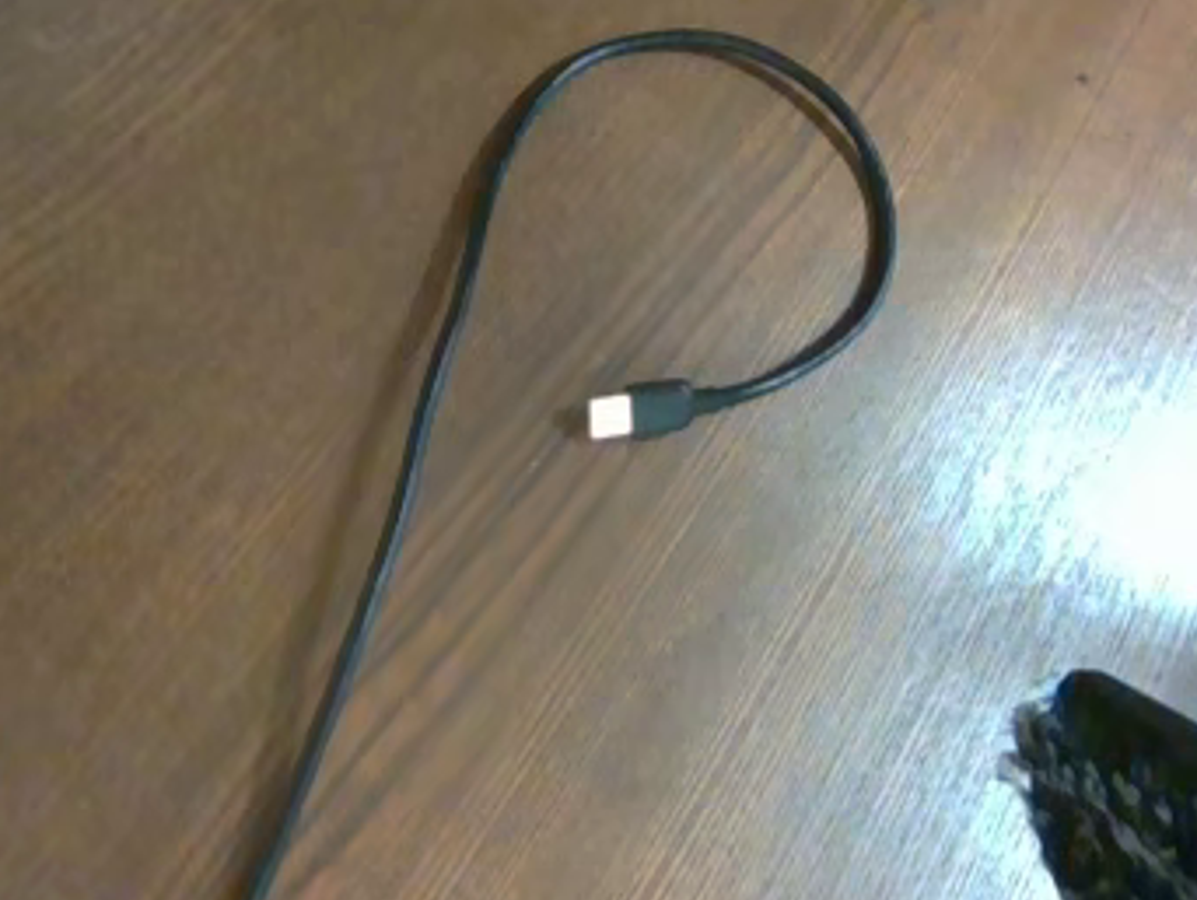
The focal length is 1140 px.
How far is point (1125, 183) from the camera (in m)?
0.430
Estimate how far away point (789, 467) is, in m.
0.352
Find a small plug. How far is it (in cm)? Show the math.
Position in the image: (649, 407)
Opposite edges: (589, 411), (694, 411)
Size in the image = 694 - 589 = 105 px
Real size ~ 3.2 cm
Depth = focal length * real size / size in the image = 1140 * 3.2 / 105 = 34.7 cm
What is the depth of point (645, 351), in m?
0.357
